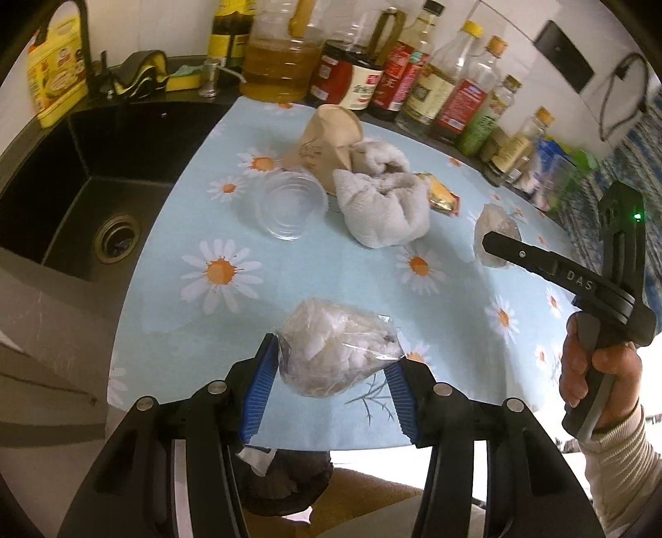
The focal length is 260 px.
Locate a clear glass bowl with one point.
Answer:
[290,205]

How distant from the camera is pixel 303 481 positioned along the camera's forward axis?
16.39 inches

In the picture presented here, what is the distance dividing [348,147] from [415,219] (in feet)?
0.287

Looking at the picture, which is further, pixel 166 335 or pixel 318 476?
pixel 318 476

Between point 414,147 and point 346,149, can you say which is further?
point 414,147

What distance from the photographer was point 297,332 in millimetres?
96

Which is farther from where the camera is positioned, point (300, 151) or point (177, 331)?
point (300, 151)

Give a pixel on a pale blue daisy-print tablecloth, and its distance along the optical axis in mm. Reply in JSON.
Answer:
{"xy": [331, 282], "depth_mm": 211}

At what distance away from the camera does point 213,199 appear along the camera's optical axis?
0.212 m

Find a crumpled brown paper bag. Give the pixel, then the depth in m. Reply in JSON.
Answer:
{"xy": [327, 143], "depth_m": 0.192}

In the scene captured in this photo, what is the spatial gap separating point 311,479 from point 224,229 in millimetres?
508

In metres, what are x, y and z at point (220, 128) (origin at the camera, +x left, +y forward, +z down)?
(0.140, 0.259, -0.186)

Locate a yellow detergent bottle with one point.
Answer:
(56, 68)

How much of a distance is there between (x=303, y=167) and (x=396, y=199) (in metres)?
0.098

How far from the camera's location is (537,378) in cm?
23.4

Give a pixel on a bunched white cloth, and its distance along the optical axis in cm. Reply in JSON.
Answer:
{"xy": [383, 203], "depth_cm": 20.2}

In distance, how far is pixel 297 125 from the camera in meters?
0.302

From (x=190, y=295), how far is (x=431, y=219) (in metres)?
0.269

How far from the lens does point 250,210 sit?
219 mm

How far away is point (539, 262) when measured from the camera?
0.140 metres

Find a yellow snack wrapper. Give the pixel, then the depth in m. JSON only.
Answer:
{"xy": [443, 197], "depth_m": 0.287}

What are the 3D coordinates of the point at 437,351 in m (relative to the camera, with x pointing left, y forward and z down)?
(-0.095, 0.211, 0.067)

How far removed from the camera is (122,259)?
341 millimetres
